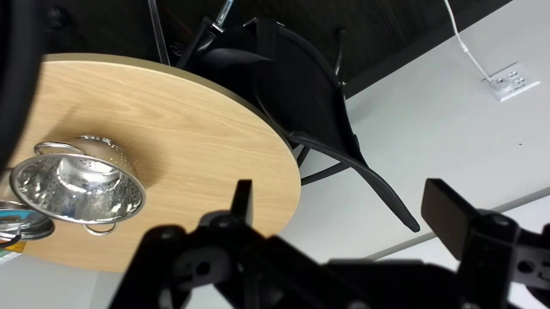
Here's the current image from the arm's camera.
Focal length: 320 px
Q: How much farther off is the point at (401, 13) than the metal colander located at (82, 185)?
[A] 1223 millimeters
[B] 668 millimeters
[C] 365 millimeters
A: [B] 668 millimeters
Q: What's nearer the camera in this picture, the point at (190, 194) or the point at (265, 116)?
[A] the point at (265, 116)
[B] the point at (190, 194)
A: [A] the point at (265, 116)
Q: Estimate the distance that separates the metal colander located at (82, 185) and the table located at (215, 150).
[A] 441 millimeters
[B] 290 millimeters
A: [B] 290 millimeters
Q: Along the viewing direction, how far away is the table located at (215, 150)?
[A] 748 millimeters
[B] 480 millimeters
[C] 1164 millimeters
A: [A] 748 millimeters
